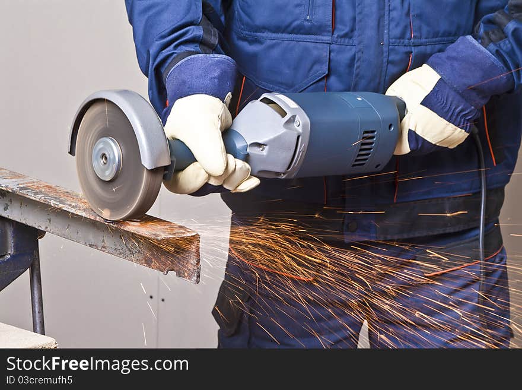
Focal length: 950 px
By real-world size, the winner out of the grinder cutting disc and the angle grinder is the angle grinder.
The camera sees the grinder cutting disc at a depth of 1.2 metres.
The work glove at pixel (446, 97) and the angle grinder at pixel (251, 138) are 0.3 metres apart.
